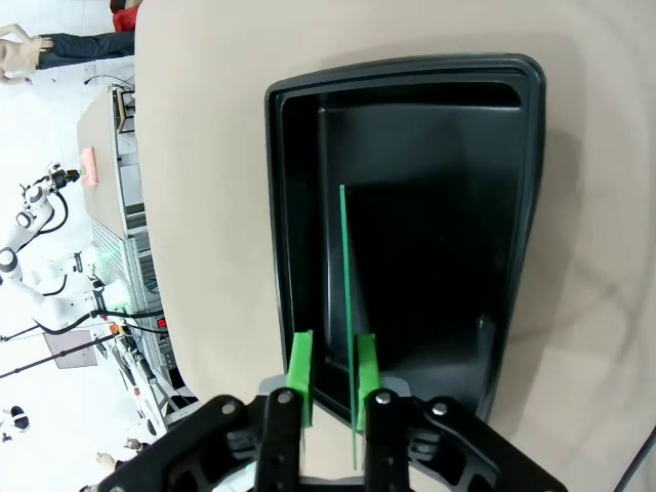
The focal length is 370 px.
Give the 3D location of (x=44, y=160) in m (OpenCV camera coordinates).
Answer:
(-2.185, -0.736, 2.159)

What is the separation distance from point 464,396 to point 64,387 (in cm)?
316.5

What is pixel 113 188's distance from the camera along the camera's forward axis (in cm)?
122.7

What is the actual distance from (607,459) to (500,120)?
0.164 meters

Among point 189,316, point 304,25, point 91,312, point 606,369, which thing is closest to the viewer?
point 606,369

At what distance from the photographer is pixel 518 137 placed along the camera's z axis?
122 mm

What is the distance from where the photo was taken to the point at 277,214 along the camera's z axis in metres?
0.199

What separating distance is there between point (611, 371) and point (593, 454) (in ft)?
0.159

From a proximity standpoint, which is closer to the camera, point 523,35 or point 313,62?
point 523,35

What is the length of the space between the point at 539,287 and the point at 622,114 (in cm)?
7.7

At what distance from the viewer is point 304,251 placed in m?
0.213

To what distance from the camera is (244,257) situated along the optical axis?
0.970 feet

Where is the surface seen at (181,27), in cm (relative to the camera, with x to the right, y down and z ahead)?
(-14.3, -22.5, 29.1)

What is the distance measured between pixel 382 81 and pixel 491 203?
0.065 m

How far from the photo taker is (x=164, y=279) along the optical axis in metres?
0.481

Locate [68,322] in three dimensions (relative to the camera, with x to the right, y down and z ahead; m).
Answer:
(-1.043, 0.268, 1.197)

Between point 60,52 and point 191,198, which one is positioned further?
point 60,52

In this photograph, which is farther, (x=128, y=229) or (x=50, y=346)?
(x=50, y=346)

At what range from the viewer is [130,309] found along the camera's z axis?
137.7cm

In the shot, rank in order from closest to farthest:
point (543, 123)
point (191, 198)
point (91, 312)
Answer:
point (543, 123) < point (191, 198) < point (91, 312)

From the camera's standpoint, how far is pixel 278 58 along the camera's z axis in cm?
20.9

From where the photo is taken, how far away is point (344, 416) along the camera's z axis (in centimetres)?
20.1

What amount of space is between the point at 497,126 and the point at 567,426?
0.456 ft
